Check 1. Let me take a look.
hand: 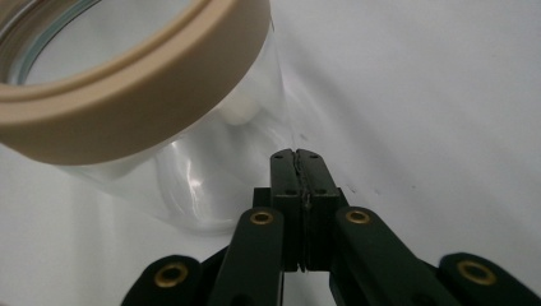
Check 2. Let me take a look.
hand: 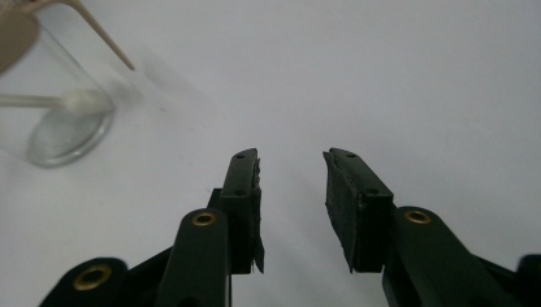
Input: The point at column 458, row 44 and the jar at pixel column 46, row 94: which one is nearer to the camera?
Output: The jar at pixel column 46, row 94.
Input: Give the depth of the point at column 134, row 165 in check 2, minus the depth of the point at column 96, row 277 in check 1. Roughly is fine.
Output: 72 mm.
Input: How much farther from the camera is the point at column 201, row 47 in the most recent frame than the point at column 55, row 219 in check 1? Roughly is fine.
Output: 110 mm.
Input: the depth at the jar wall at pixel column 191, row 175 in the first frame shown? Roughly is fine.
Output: 131 mm.
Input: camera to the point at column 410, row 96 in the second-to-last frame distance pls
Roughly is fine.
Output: 144 mm.
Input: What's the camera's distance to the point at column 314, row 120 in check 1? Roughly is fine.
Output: 148 mm.
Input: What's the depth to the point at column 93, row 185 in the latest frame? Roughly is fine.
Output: 198 mm.
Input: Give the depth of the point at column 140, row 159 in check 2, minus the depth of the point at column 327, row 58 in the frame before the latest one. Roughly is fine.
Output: 37 mm.
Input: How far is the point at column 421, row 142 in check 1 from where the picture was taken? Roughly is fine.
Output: 131 mm.
